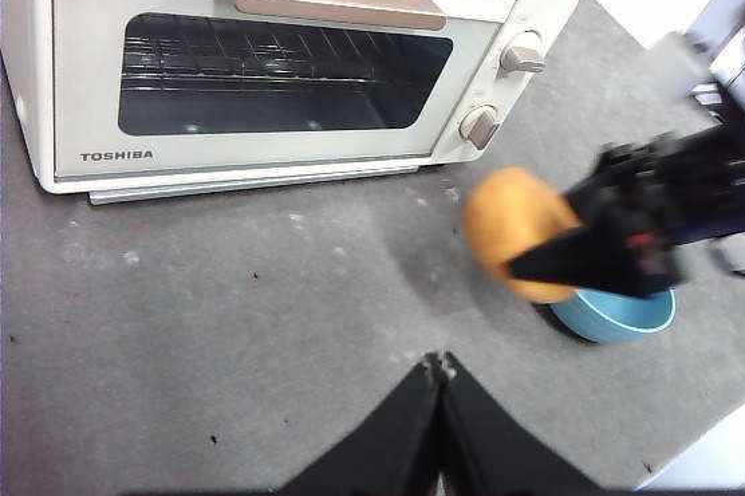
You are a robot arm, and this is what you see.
Can you tell me the distance from the gripper's fingers to the potato at (x=516, y=229)? Use a full sentence.
Answer:
The distance from the fingertips to the potato at (x=516, y=229) is 26.4 cm.
